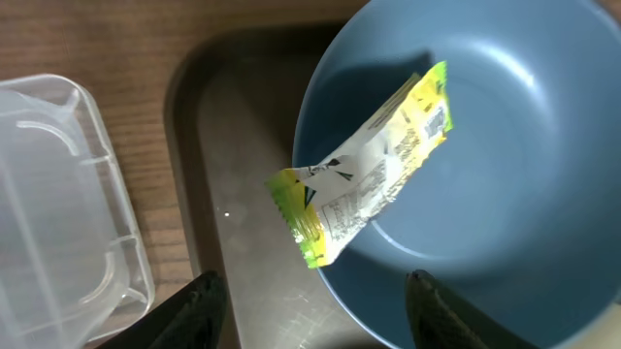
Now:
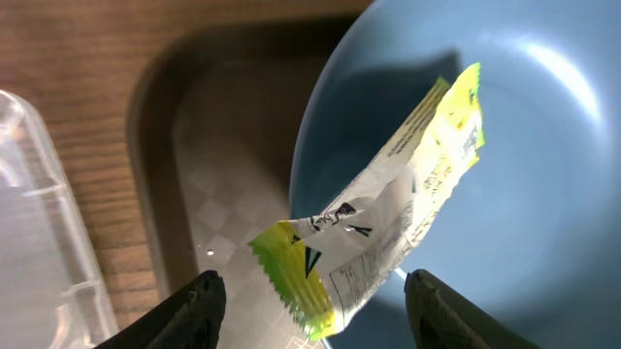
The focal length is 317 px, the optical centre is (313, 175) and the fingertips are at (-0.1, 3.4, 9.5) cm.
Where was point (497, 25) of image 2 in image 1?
[463, 28]
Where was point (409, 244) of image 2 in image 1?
[385, 198]
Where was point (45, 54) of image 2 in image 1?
[98, 52]
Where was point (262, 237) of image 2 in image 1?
[273, 179]
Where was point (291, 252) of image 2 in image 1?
[294, 189]
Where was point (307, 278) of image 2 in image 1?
[305, 209]
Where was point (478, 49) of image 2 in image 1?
[448, 50]
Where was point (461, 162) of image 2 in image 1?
[429, 139]
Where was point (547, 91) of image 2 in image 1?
[506, 86]
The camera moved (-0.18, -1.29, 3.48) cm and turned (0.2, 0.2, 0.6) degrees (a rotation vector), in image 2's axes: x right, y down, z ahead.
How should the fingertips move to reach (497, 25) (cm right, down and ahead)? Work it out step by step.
Match in image 1: (463, 28)
Lens distortion: small
With the camera's turn undone = (463, 28) rotated by (-0.2, -0.2, -0.6) degrees = (460, 28)
Parallax in x = 460 - 497 = -37 px
Pixels from centre = 460 - 313 = 147 px
Depth = (focal length * move right - pixels from centre * move ahead) / parallax = (317 * (-0.18) - 147 * 3.48) / (-37) = (-57.06 - 511.56) / (-37) = -568.62 / (-37) = 15.4 cm
Right of the camera ~ 9.1 cm
Down from the camera ~ -7.4 cm
Offset = (right, down, depth) - fingertips = (9.1, -7.4, 15.4) - (-0.1, 3.4, 9.5) = (9.2, -10.8, 5.9) cm
Is that point where the fingertips would close? no
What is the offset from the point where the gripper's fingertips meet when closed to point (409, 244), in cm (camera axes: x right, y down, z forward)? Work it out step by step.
Match in image 1: (385, 198)
Lens distortion: small
With the camera's turn undone = (385, 198) rotated by (-0.2, -0.2, -0.6) degrees = (384, 198)
Parallax in y = 198 - 244 = -46 px
Pixels from centre = 198 - 175 = 23 px
Depth = (focal length * move down - pixels from centre * move ahead) / parallax = (317 * (-1.29) - 23 * 3.48) / (-46) = (-408.93 - 80.04) / (-46) = -488.97 / (-46) = 10.6 cm
Right of the camera = (x - centre x) * depth / focal length = (409 - 313) * 10.6 / 317 = 3.2 cm
Down from the camera = (y - centre y) * depth / focal length = (244 - 175) * 10.6 / 317 = 2.3 cm
Offset = (right, down, depth) - fingertips = (3.2, 2.3, 10.6) - (-0.1, 3.4, 9.5) = (3.3, -1.1, 1.1) cm
Is that point where the fingertips would close? maybe
